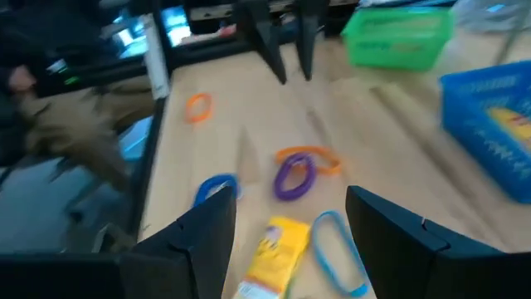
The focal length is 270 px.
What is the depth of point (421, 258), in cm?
6.2
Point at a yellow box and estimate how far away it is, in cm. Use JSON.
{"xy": [283, 244], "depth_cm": 23.1}
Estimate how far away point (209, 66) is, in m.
0.54
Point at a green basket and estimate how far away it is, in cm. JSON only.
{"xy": [395, 37], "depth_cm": 39.8}
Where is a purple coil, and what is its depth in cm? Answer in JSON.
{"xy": [288, 195], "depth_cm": 27.5}
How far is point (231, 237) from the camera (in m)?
0.10
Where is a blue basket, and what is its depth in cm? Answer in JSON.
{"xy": [494, 86], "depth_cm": 30.9}
